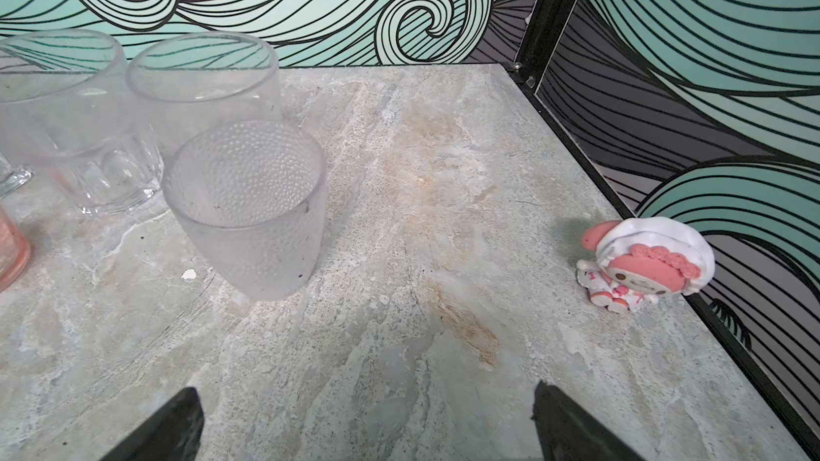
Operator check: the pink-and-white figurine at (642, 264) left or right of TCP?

Right

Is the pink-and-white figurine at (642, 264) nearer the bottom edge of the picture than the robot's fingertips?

No

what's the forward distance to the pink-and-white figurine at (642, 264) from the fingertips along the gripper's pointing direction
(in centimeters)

8.0 centimeters

